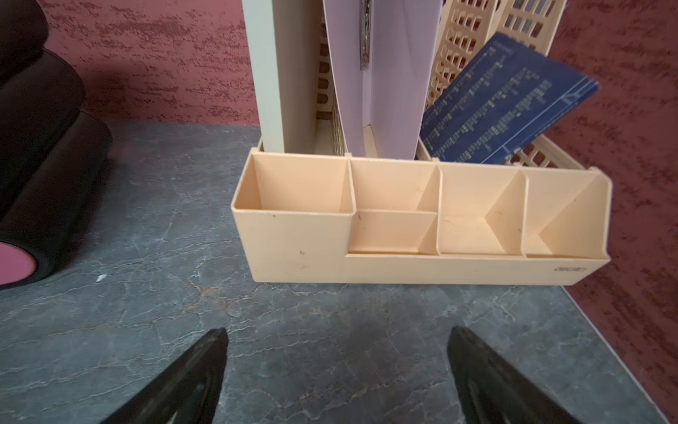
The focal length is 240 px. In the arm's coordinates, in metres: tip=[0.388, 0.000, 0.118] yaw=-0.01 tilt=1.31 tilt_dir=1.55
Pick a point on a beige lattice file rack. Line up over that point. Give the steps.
Beige lattice file rack: pixel (422, 268)
Going straight down, the gripper lands at: (326, 408)
Offset right in the picture ≈ 0.081 m
Offset up in the picture ≈ 0.089 m
Picture right, in the arm's axes = (cos(yaw), sin(yaw)) = (cos(-0.01), sin(-0.01)) = (1.000, -0.010)
Picture up, in the arm's axes = (-sin(yaw), cos(yaw)) = (0.010, 1.000)
Move = offset right · picture right + offset up · picture up = 0.081 · (1.000, -0.010) + 0.089 · (0.010, 1.000) = (0.082, 0.088) m
New position = tip + move = (0.388, 0.000) + (0.082, 0.088) = (0.470, 0.088) m
Length of the move = √(0.082² + 0.088²) = 0.120 m
Lined up to begin with (within 0.02 m)? 0.120 ≥ 0.02, so no
